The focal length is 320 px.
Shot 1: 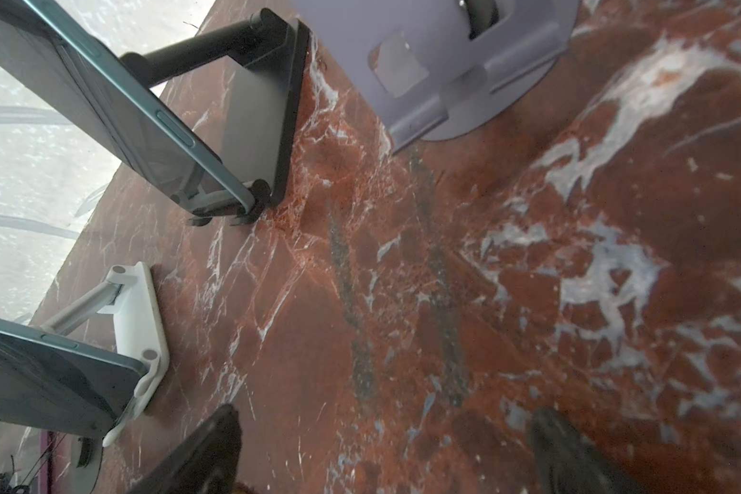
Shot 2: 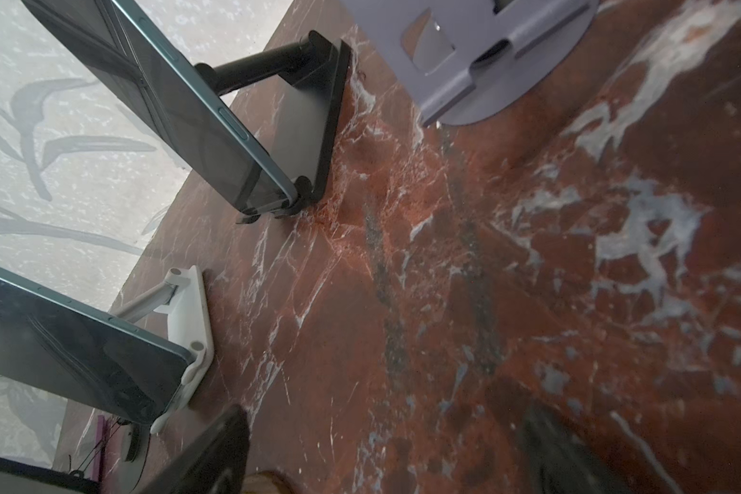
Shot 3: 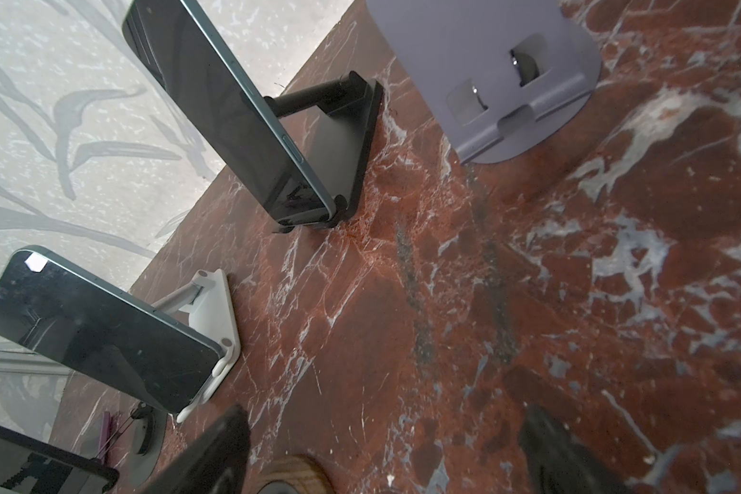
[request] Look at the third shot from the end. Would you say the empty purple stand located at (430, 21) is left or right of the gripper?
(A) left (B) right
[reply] (B) right
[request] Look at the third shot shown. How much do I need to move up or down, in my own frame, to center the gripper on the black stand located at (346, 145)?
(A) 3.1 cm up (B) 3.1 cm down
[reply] (A) 3.1 cm up
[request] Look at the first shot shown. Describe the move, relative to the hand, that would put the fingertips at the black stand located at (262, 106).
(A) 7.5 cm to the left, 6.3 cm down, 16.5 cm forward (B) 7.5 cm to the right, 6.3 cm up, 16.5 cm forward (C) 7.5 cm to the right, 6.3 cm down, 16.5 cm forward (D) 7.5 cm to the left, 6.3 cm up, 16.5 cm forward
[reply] (D) 7.5 cm to the left, 6.3 cm up, 16.5 cm forward
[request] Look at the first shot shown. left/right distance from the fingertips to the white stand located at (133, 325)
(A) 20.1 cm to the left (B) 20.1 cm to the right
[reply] (A) 20.1 cm to the left
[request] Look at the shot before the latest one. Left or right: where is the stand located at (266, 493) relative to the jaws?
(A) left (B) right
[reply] (A) left
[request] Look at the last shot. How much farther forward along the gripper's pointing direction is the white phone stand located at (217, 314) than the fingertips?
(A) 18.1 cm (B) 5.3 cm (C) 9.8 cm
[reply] (A) 18.1 cm
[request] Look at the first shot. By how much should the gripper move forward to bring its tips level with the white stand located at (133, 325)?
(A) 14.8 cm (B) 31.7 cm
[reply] (A) 14.8 cm
